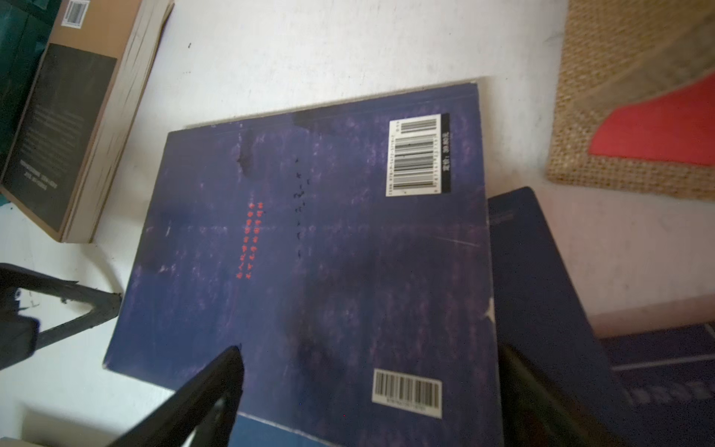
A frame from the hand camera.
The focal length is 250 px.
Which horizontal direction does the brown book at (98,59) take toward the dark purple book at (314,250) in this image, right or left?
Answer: Right
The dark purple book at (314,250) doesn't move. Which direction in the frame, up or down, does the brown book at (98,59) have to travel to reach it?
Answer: Down
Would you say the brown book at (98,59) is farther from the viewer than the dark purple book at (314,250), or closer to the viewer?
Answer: Farther
